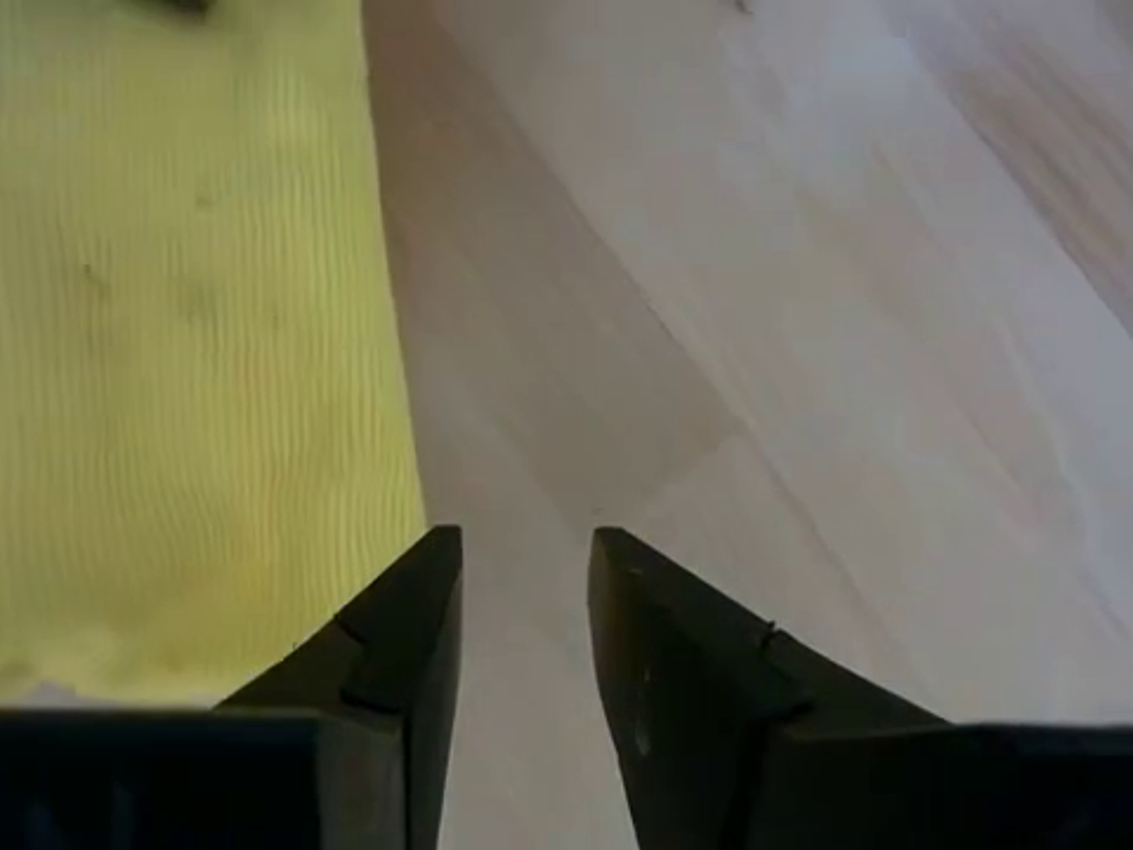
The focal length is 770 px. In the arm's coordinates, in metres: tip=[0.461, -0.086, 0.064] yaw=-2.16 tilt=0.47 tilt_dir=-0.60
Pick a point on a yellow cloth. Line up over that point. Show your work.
Yellow cloth: at (41, 244)
Spot straight below the gripper: (503, 552)
Offset right in the image: about -0.080 m
Offset up in the image: about 0.053 m
Image right, in the arm's axes = (cos(yaw), sin(yaw)) = (cos(-2.16), sin(-2.16)) = (-0.556, -0.831)
Image up, in the arm's axes = (-sin(yaw), cos(yaw)) = (0.831, -0.556)
Move = offset right * image right + offset up * image up = -0.080 * (-0.556, -0.831) + 0.053 * (0.831, -0.556) = (0.089, 0.037) m
Goal = tip + move = (0.461, -0.086) + (0.089, 0.037) = (0.550, -0.049) m
Length of the move = sqrt(0.089^2 + 0.037^2) = 0.096 m
Lined up before the move (within 0.02 m)? 0.096 >= 0.02, so no
